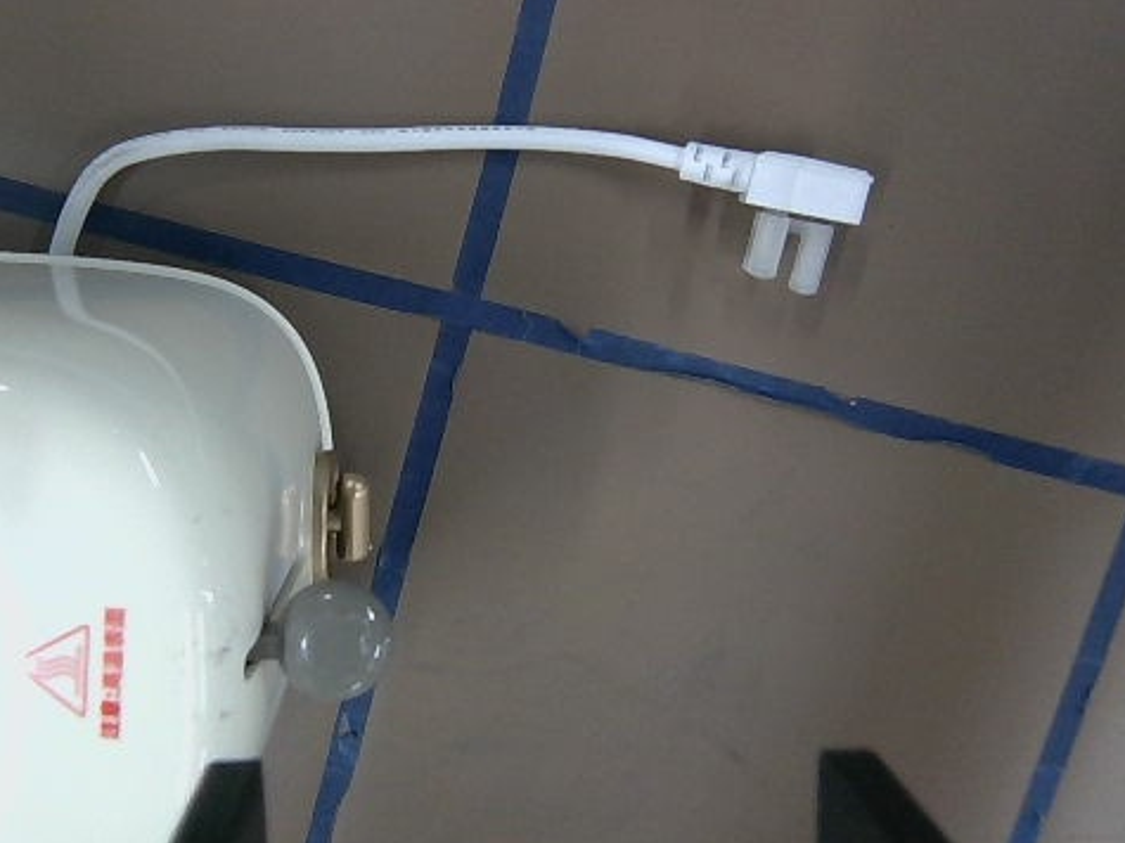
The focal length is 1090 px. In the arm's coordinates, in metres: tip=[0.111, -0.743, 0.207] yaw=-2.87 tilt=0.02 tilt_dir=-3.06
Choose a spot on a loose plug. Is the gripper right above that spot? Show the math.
Loose plug: pixel (792, 207)
Spot straight below the gripper: (485, 516)
Gap right in the picture: about 0.088 m
Gap up in the picture: about 0.097 m
Picture right, in the arm's axes = (cos(yaw), sin(yaw)) = (cos(-2.87), sin(-2.87)) = (-0.963, -0.268)
Picture up, in the arm's axes = (-sin(yaw), cos(yaw)) = (0.268, -0.963)
Move = gap right * picture right + gap up * picture up = 0.088 * (-0.963, -0.268) + 0.097 * (0.268, -0.963) = (-0.059, -0.117) m
New position = tip + move = (0.111, -0.743) + (-0.059, -0.117) = (0.052, -0.860) m
Length of the move = sqrt((-0.059)^2 + (-0.117)^2) = 0.131 m
Lined up (within 0.02 m)? 0.131 >= 0.02, so no
